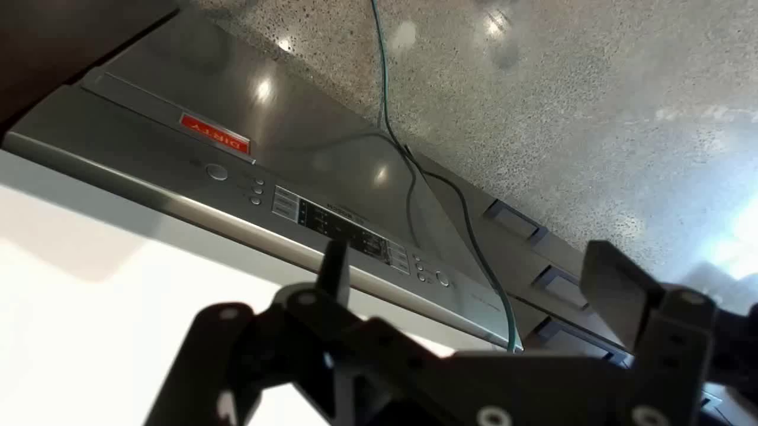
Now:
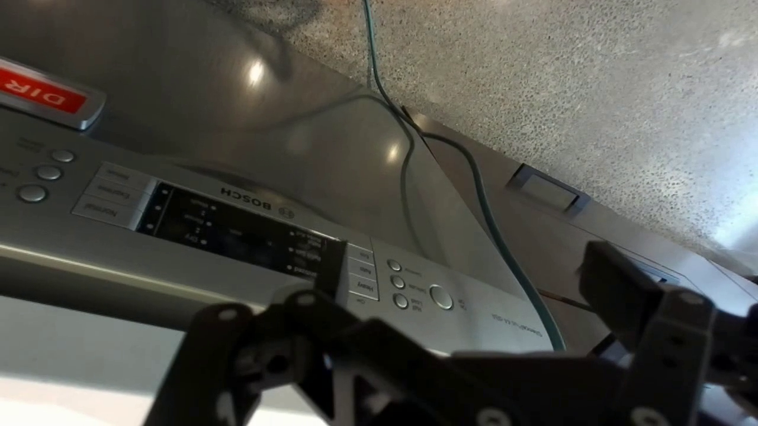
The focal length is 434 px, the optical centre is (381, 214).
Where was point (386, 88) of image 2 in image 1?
[393, 128]
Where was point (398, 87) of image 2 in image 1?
[402, 129]
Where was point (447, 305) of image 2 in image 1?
[446, 283]
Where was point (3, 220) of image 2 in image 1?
[250, 213]
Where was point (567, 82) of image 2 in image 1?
[536, 136]
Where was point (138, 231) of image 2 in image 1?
[298, 223]
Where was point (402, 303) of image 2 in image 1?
[422, 278]
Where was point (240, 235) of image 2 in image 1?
[341, 230]
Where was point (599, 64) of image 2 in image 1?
[562, 124]
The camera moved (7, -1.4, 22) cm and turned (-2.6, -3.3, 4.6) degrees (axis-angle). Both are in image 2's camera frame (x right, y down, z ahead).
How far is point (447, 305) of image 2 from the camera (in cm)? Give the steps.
Match in image 1: (446, 283)
Lens distortion: small
With the camera's turn undone = (446, 283) rotated by (2.6, 3.3, -4.6) degrees = (476, 257)
Parallax in y = 257 − 305 = -48 px
Pixels from centre = 257 − 214 = 43 px
Depth = (focal length × move down − pixels from centre × move ahead) / parallax = (434 × (-1.4) − 43 × 22) / (-48) = (-607.6 − 946) / (-48) = -1553.6 / (-48) = 32.4 cm
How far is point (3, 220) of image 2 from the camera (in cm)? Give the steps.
Match in image 1: (250, 213)
Lens distortion: small
With the camera's turn undone = (250, 213) rotated by (2.6, 3.3, -4.6) degrees = (276, 203)
Parallax in x = 276 − 3 = 273 px
Pixels from centre = 276 − 381 = -105 px
Depth = (focal length × move right − pixels from centre × move ahead) / parallax = (434 × 7 − (-105) × 22) / 273 = (3038 − (-2310)) / 273 = 5348 / 273 = 19.6 cm
